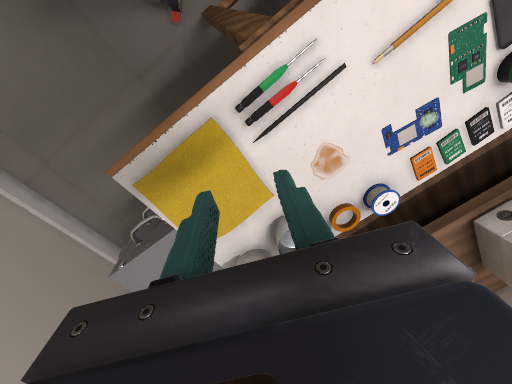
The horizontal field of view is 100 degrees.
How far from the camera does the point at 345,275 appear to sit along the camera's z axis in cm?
5.4

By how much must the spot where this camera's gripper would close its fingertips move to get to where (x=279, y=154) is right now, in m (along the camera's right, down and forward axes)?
(0.042, -0.055, 0.163)

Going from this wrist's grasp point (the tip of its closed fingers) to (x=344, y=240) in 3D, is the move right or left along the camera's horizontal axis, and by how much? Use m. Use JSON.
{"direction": "right", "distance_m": 0.033}

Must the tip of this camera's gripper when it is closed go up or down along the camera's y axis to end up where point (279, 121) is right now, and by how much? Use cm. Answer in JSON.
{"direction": "up", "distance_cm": 9.5}

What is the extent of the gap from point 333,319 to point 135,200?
1266 millimetres

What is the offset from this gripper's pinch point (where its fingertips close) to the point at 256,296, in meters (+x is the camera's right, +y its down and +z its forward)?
(0.008, 0.026, -0.097)

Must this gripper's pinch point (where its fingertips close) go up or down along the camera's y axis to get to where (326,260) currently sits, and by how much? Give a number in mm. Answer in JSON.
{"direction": "down", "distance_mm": 18}

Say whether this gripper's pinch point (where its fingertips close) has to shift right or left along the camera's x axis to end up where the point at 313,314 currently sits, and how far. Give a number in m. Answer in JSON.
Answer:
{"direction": "right", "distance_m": 0.021}

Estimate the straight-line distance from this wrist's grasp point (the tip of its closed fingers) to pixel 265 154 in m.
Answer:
0.170

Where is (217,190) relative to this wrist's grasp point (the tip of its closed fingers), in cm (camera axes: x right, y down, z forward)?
(-5.0, -0.3, 17.2)

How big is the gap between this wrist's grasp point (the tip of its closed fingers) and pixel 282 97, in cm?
17.3

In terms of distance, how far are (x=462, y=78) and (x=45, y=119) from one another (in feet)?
4.372

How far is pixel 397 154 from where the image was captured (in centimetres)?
34.1

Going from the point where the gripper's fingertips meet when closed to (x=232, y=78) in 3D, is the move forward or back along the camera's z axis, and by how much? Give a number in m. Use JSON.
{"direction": "forward", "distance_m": 0.110}

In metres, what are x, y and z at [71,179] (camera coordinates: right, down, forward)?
(-0.888, -0.060, 1.039)

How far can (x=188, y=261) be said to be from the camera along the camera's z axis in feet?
0.305

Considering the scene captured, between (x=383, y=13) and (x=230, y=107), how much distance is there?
0.209m

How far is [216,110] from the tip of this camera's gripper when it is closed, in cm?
16.8

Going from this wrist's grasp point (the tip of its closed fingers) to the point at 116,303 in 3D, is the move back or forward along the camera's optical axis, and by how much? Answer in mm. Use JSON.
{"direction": "back", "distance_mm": 87}

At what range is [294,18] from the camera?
0.243m
